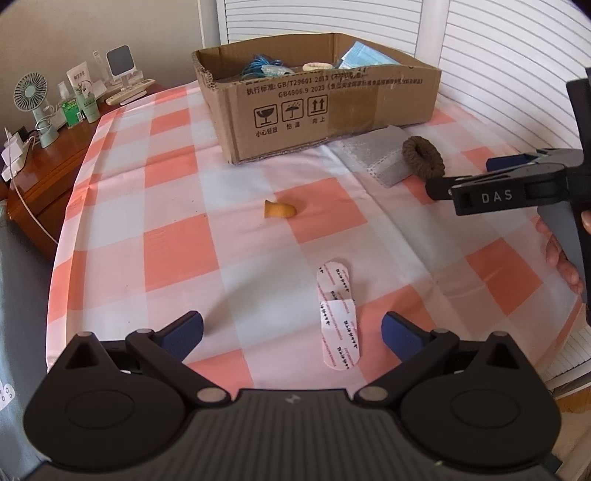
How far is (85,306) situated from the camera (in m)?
0.16

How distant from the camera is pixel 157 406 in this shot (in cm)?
5.1

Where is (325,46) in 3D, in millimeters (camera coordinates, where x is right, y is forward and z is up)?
(60, 391, 358)

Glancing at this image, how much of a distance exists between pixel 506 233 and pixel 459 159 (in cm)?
10.5

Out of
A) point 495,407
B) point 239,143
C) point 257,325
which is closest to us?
point 495,407

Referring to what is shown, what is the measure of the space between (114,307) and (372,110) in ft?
0.94

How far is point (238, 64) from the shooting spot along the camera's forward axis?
0.37 meters

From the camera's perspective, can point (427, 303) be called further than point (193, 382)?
Yes

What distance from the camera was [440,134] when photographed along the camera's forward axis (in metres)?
0.28

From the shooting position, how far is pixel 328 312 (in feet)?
0.52

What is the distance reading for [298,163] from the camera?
24.5 centimetres

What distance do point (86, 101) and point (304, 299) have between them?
673 millimetres

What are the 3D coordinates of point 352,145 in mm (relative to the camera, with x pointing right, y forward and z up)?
(58, 247, 99)

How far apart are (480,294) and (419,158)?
0.13m

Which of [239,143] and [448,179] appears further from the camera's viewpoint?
[239,143]

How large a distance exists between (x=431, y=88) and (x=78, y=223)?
39.7 centimetres

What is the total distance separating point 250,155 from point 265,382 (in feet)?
0.62

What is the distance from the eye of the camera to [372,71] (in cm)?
21.0

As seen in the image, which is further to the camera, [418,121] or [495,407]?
[418,121]

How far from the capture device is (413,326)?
10.9 cm

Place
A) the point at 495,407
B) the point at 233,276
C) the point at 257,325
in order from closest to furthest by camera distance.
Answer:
the point at 495,407
the point at 257,325
the point at 233,276

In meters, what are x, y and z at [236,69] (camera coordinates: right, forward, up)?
(-0.090, 0.371, 0.291)

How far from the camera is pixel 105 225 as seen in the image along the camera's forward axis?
203mm
